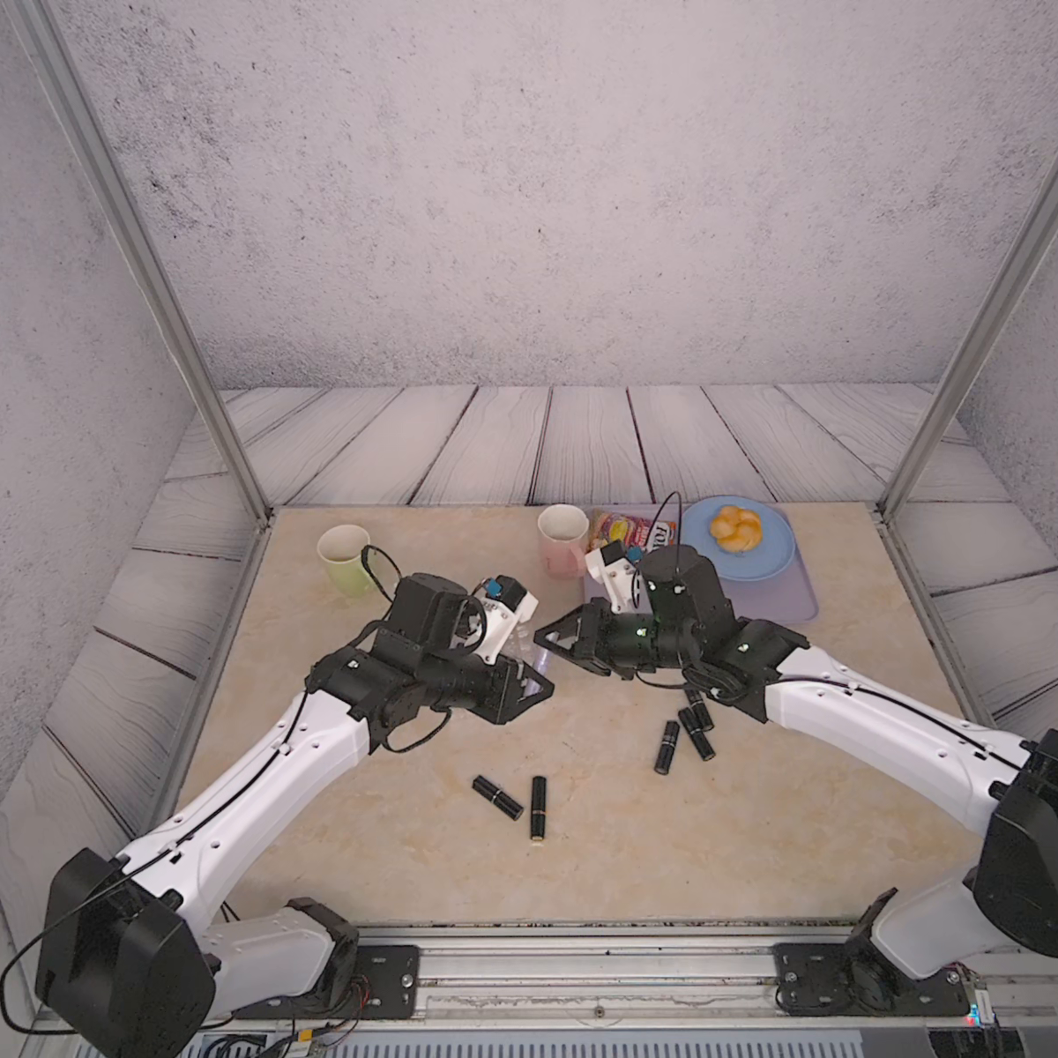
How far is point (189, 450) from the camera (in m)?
1.04
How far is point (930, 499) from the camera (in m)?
1.17
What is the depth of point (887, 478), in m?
1.23
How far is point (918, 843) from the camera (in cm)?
84.7
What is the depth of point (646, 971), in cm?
75.8
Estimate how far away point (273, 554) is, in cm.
118.0
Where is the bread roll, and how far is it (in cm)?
(736, 530), 115.0 cm
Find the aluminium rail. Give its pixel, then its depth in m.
(516, 976), 0.761 m
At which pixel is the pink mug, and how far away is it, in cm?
(561, 528), 107.2 cm
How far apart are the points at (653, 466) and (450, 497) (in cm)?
38.3
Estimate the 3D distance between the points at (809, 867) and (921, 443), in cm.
72.6
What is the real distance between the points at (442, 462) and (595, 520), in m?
0.29
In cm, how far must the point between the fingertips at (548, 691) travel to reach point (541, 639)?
6.4
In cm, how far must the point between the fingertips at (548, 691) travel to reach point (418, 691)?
20.6
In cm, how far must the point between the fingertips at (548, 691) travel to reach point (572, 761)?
21.1
